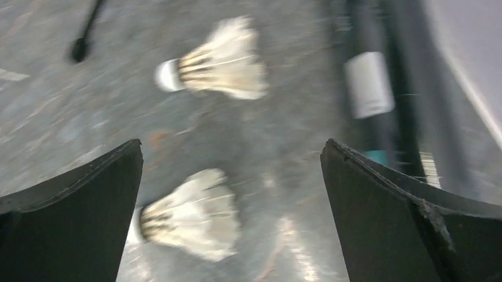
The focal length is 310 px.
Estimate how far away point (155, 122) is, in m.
0.268
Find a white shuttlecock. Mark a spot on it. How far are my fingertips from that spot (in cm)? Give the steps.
Where the fingertips would meet: pixel (231, 145), depth: about 15.0 cm
White shuttlecock: pixel (190, 221), depth: about 20.7 cm
Forward = object depth - fingertip depth = 20.7 - 15.0 = 5.7 cm
Right of the fingertips: about -2.8 cm
Down from the fingertips: about 5.7 cm
Straight-line distance = sqrt(forward^2 + right^2 + down^2) = sqrt(5.7^2 + (-2.8)^2 + 5.7^2) = 8.5 cm
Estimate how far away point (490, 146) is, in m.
0.259
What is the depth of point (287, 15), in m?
0.283
